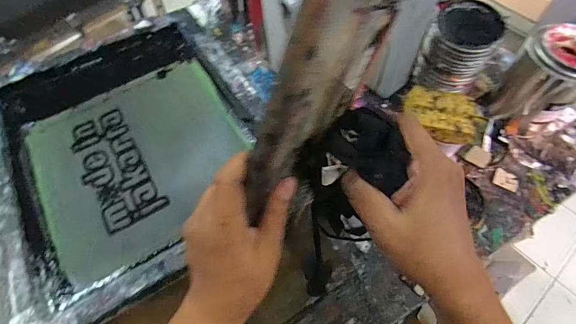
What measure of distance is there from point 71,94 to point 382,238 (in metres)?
0.664

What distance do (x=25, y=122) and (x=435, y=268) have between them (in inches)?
27.28

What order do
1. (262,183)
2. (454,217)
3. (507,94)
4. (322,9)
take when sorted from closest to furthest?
1. (322,9)
2. (454,217)
3. (262,183)
4. (507,94)

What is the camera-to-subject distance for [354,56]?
24.3 centimetres

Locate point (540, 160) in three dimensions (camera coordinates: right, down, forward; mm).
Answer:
(421, -2, 567)

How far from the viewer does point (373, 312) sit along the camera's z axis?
456 mm

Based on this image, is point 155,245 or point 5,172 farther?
point 5,172

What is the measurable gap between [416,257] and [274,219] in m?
0.114

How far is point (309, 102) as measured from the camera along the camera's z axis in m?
0.244

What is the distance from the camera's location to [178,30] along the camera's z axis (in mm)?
720

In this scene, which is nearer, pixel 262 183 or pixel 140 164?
pixel 262 183

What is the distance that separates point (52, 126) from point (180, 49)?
27.2 cm

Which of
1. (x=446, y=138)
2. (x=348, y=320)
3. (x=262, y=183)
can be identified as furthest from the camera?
(x=446, y=138)

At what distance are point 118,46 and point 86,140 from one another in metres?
0.220

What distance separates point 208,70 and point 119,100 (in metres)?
0.170

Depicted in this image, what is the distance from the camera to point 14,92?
0.625m

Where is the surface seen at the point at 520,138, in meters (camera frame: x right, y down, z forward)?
(0.399, -0.040, 0.586)

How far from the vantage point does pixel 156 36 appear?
71.5 cm

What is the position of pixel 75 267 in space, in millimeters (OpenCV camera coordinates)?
(-282, 141, 465)

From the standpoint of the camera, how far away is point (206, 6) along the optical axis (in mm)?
792

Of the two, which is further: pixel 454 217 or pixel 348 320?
pixel 348 320

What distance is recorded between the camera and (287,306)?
49.0 cm

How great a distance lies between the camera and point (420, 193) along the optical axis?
23.4cm
